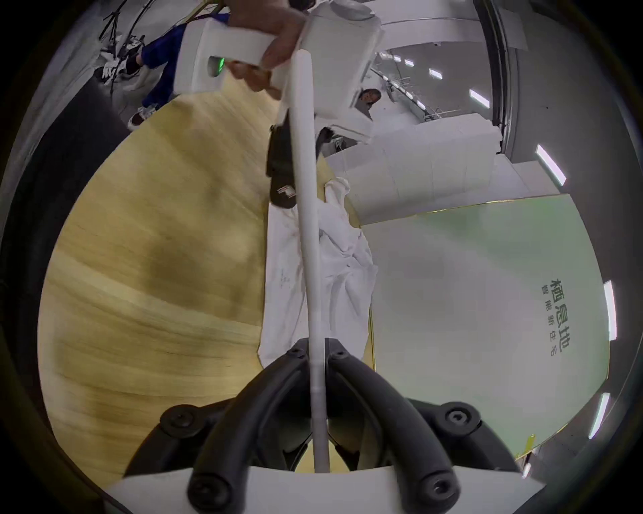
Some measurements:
### So which is further, the spot at pixel [378, 94] or the spot at pixel [412, 351]?
Of the spot at pixel [378, 94] and the spot at pixel [412, 351], the one with the larger depth is the spot at pixel [378, 94].

### So which is further, the spot at pixel [263, 237] or the spot at pixel [198, 318]?
Of the spot at pixel [263, 237] and the spot at pixel [198, 318], the one with the larger depth is the spot at pixel [263, 237].

### So which is further, the spot at pixel [183, 140] or the spot at pixel [351, 194]?
Of the spot at pixel [183, 140] and the spot at pixel [351, 194], the one with the larger depth is the spot at pixel [351, 194].

### Is the spot at pixel [286, 152] less than 32 centimetres out from the lens?
yes

### Measure the spot at pixel [263, 237] to the spot at pixel [286, 152], straight line.
The estimated distance from the spot at pixel [286, 152] to the spot at pixel [263, 237] is 12.9 centimetres.

### Find the real distance, not the image one, between the spot at pixel [198, 318] and the spot at pixel [183, 140].
A string stretched from the spot at pixel [198, 318] to the spot at pixel [183, 140] would measure 18.7 centimetres.

